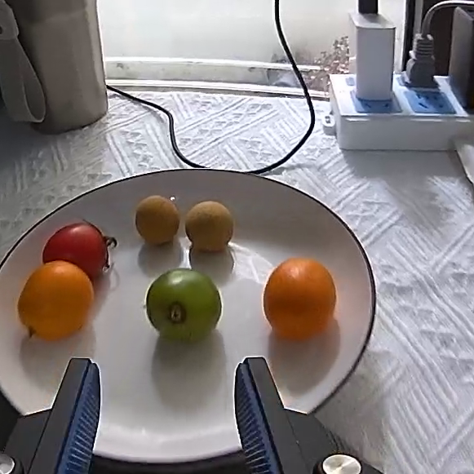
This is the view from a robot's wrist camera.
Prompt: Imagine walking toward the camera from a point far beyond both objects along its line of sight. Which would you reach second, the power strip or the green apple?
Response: the green apple

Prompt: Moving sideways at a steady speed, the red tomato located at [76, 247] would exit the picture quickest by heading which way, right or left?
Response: left

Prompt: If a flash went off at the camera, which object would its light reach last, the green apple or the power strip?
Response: the power strip

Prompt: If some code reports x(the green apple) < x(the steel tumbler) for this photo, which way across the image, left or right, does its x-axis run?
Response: left

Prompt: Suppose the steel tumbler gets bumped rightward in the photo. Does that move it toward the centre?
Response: yes

